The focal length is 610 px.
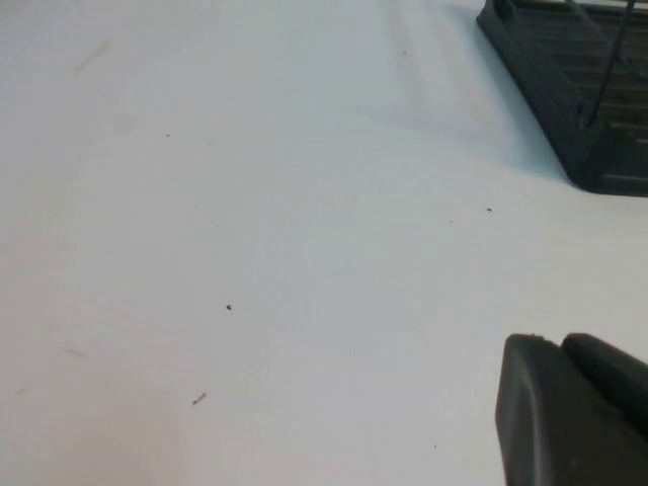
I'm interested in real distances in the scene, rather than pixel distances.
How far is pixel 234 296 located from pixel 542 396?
0.244 metres

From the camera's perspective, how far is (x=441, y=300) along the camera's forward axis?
316 mm

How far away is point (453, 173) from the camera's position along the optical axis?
15.92 inches

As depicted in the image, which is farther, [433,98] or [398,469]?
[433,98]

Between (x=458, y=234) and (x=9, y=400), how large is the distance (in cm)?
24.3

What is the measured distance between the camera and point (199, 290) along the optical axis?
32.4 centimetres

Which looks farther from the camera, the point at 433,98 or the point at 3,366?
the point at 433,98

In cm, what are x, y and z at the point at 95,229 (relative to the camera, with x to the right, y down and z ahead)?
(-13.5, -1.2, 36.3)

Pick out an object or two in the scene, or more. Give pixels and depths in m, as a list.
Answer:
- rack [567, 92]: 0.428 m

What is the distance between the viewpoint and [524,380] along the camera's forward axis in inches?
4.00

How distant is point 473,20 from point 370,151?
0.267m

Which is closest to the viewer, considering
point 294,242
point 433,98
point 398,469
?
point 398,469

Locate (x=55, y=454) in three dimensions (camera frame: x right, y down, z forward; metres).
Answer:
(-0.110, 0.083, 0.252)

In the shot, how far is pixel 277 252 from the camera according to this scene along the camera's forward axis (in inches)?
13.64

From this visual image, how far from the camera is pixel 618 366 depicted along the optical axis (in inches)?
3.91

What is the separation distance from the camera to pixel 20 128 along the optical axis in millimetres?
449

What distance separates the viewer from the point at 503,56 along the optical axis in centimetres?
53.8

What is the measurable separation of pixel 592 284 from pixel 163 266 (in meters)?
0.228
